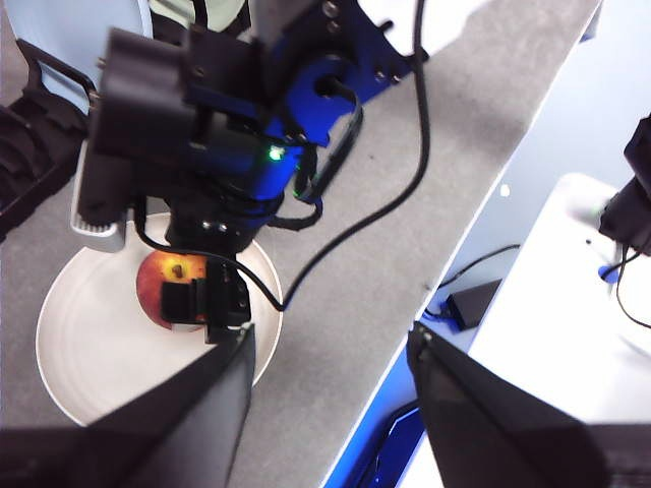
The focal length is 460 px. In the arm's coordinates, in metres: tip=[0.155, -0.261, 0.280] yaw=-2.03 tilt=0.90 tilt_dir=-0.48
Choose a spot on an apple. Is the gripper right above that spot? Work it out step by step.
Apple: pixel (152, 275)
Where the gripper would land: (327, 459)
Gap right in the image ≈ -0.128 m
Gap up in the image ≈ 0.113 m
Image right, in the arm's axes = (cos(yaw), sin(yaw)) = (cos(-2.03), sin(-2.03)) = (-0.443, -0.896)
Image up, in the arm's axes = (-sin(yaw), cos(yaw)) = (0.896, -0.443)
Move = gap right * image right + gap up * image up = -0.128 * (-0.443, -0.896) + 0.113 * (0.896, -0.443) = (0.158, 0.065) m
Goal = tip + move = (0.155, -0.261) + (0.158, 0.065) = (0.313, -0.196) m
Length of the move = sqrt(0.158^2 + 0.065^2) = 0.171 m
Lined up (within 0.02 m)? 0.171 >= 0.02, so no
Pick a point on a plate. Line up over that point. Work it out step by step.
Plate: pixel (93, 367)
Where the gripper would land: (327, 459)
Gap right in the image ≈ -0.197 m
Gap up in the image ≈ 0.071 m
Image right, in the arm's axes = (cos(yaw), sin(yaw)) = (cos(-2.03), sin(-2.03)) = (-0.443, -0.896)
Image up, in the arm's axes = (-sin(yaw), cos(yaw)) = (0.896, -0.443)
Move = gap right * image right + gap up * image up = -0.197 * (-0.443, -0.896) + 0.071 * (0.896, -0.443) = (0.151, 0.145) m
Goal = tip + move = (0.155, -0.261) + (0.151, 0.145) = (0.306, -0.116) m
Length of the move = sqrt(0.151^2 + 0.145^2) = 0.209 m
Lined up already (within 0.02 m)? 0.209 >= 0.02, so no
